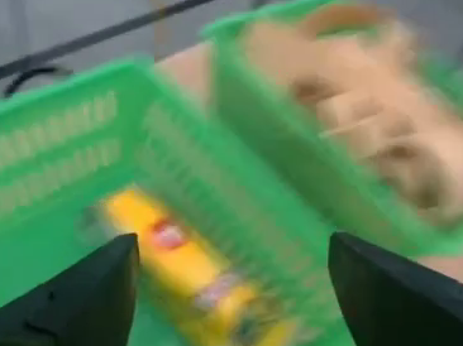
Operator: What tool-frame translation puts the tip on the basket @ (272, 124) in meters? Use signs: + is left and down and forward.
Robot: (-0.025, -0.011, 0.094)
